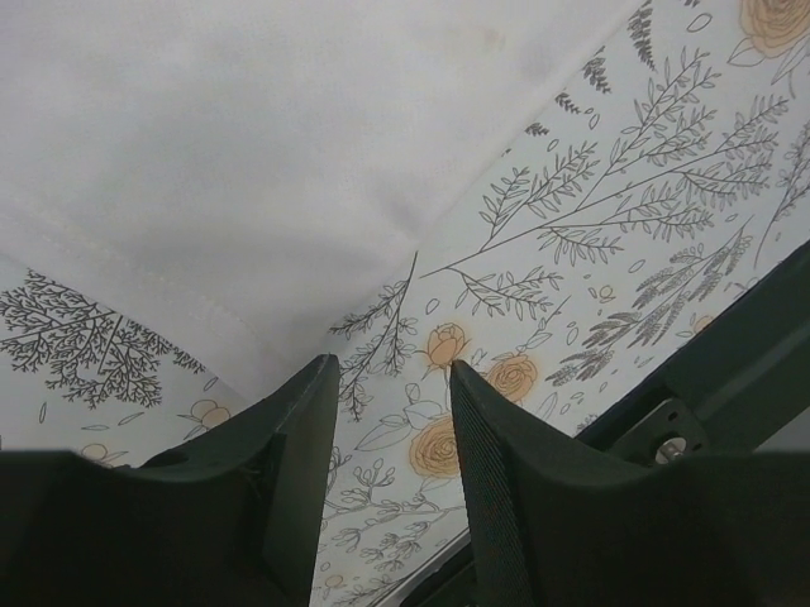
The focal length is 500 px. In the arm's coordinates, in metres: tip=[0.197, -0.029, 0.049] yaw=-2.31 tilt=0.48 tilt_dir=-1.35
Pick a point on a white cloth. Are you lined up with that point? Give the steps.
White cloth: at (223, 167)
Where the gripper would land: (361, 310)
Error right in the image: about -0.040 m
Error up in the image: about 0.054 m
Image right, in the arm's axes = (cos(yaw), sin(yaw)) = (cos(-2.31), sin(-2.31)) = (-0.674, -0.739)
Image up, in the arm's axes = (-sin(yaw), cos(yaw)) = (0.739, -0.674)
Move = error right * image right + error up * image up = -0.040 * (-0.674, -0.739) + 0.054 * (0.739, -0.674) = (0.067, -0.007) m
Goal = tip + move = (0.197, -0.029) + (0.067, -0.007) = (0.264, -0.036) m
Distance to move = sqrt(0.067^2 + (-0.007)^2) = 0.067 m
Lined up (within 0.02 m)? 0.067 >= 0.02, so no
